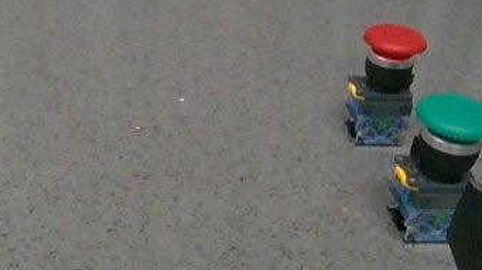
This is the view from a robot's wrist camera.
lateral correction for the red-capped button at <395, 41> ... Right
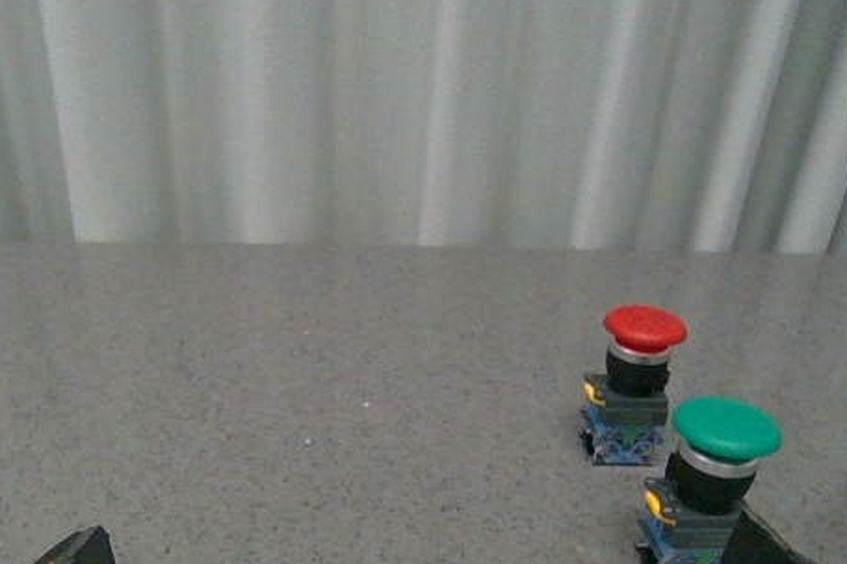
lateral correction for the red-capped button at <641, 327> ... Right
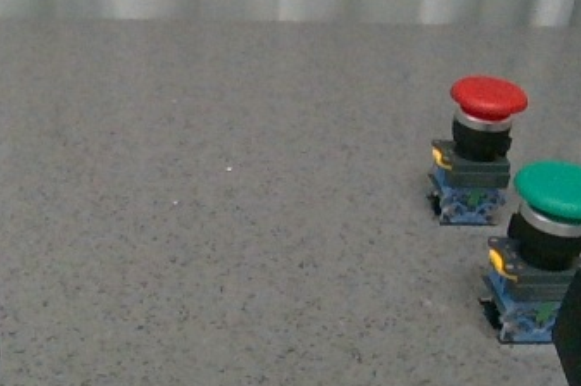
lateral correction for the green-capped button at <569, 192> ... Right
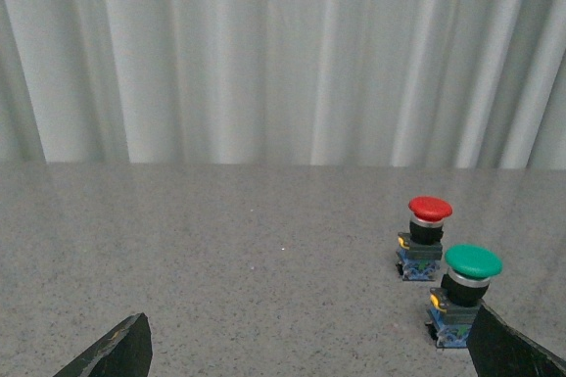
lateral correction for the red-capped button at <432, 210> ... Right
